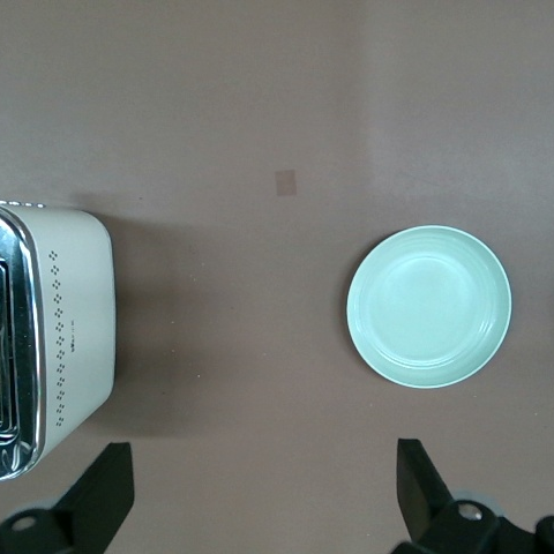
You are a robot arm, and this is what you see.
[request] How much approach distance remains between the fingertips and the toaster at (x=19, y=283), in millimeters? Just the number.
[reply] 209
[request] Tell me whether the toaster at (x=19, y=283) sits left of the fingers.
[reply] Yes.
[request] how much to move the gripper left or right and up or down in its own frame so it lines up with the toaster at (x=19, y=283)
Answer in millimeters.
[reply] left: 220, then up: 43
